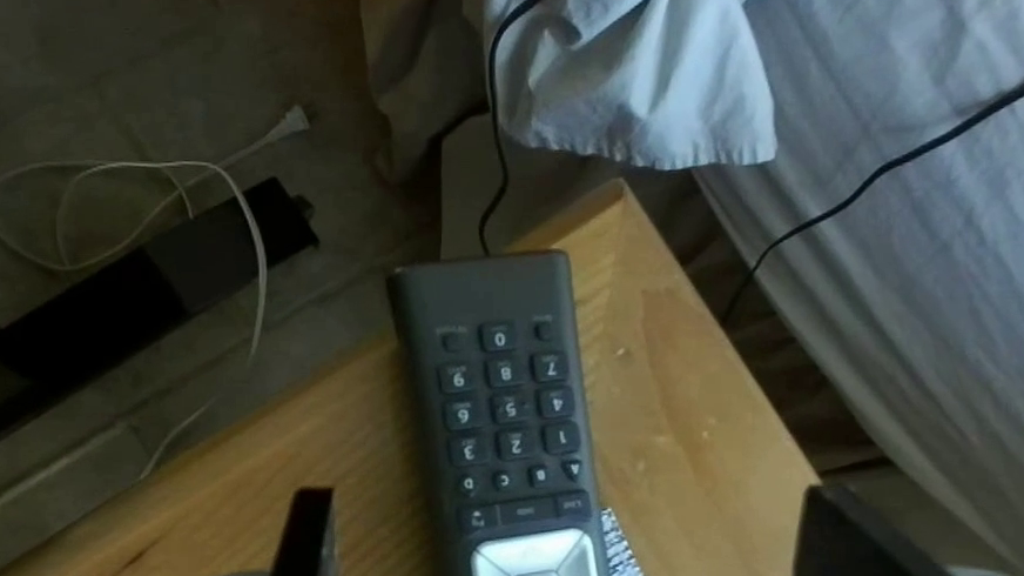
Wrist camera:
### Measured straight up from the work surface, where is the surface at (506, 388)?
About 2.5cm

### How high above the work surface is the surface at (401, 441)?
About 0.0cm

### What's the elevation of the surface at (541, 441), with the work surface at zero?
About 2.6cm

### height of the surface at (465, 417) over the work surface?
About 2.6cm

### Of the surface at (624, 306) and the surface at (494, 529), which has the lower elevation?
The surface at (624, 306)

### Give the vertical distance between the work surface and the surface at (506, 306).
About 2.4cm

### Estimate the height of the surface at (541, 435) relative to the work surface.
About 2.7cm

